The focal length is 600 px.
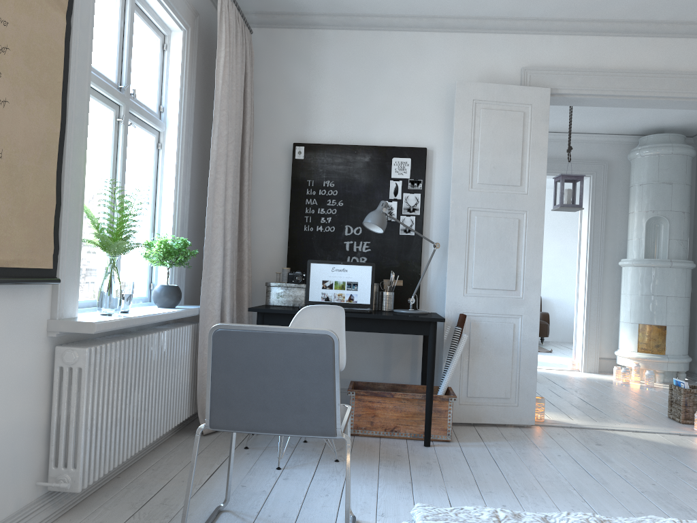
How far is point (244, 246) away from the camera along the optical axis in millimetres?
4038

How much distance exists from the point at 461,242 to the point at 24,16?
2.89 metres

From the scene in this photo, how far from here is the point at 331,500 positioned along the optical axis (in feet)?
8.55

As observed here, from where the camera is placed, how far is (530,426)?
13.7 ft

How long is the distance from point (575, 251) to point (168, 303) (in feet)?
30.8

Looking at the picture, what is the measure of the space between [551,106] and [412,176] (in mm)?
2682

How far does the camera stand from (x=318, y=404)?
1967 millimetres

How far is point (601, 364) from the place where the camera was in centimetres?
713

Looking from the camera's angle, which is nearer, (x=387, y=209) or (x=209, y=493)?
(x=209, y=493)

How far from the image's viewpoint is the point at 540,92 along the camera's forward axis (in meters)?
4.17

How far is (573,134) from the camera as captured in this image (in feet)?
23.3

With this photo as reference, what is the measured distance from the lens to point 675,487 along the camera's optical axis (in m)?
3.03

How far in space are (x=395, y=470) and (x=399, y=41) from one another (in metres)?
2.94

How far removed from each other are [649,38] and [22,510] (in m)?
4.58

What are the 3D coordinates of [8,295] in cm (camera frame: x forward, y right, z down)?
(201, -113, 8)

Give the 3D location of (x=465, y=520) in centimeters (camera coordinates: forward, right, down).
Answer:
(93, 18, 38)

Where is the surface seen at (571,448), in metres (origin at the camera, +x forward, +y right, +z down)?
(3.67, 1.36, 1.07)

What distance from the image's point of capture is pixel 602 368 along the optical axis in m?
7.13

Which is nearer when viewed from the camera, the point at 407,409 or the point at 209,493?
the point at 209,493

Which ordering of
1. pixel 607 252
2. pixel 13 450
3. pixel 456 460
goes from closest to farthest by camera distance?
pixel 13 450 < pixel 456 460 < pixel 607 252

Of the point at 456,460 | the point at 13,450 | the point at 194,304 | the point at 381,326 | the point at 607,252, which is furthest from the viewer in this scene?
the point at 607,252

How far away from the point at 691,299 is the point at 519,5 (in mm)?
4707

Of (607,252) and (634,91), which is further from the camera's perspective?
(607,252)
